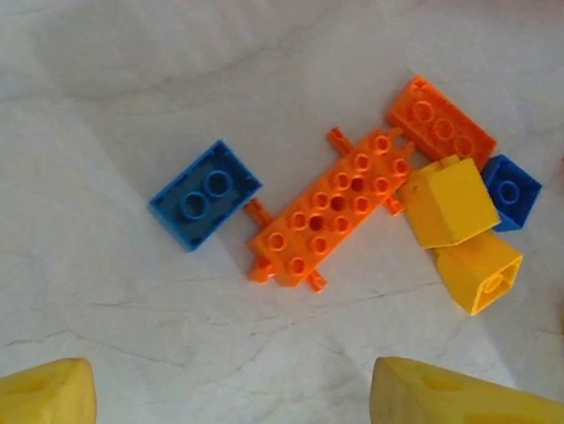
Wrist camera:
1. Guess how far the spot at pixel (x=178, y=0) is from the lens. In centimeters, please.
That's 27.9 cm.
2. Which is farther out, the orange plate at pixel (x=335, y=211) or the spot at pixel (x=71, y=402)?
That's the orange plate at pixel (x=335, y=211).
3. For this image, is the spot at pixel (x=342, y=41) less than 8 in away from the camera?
no
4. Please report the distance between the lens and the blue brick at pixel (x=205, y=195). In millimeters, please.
Estimated at 251 mm.
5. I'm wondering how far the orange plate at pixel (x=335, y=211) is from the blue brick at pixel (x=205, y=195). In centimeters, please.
About 7.1 cm, straight-line.
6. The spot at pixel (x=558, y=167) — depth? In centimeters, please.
Its depth is about 34.9 cm.
